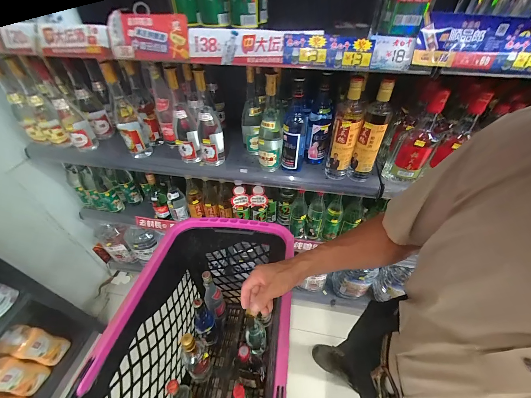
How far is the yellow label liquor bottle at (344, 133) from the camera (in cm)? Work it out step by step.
Opposite edges: (359, 75), (333, 179)
Actual span: about 28.3 cm
Apparent span = sqrt((359 - 333)^2 + (179 - 75)^2) = 107 px
Focal length: about 230 px
Depth = focal length * actual span / apparent span = 230 * 28.3 / 107 = 60.8 cm
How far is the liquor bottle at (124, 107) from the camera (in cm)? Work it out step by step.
Opposite edges: (99, 62), (149, 156)
Actual span: about 31.6 cm
Apparent span = sqrt((149 - 99)^2 + (156 - 62)^2) = 106 px
Depth = focal length * actual span / apparent span = 230 * 31.6 / 106 = 68.6 cm
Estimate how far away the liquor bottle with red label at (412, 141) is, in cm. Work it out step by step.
Opposite edges: (446, 89), (394, 181)
Actual span: about 27.2 cm
Apparent span = sqrt((446 - 394)^2 + (181 - 89)^2) = 106 px
Depth = focal length * actual span / apparent span = 230 * 27.2 / 106 = 59.0 cm
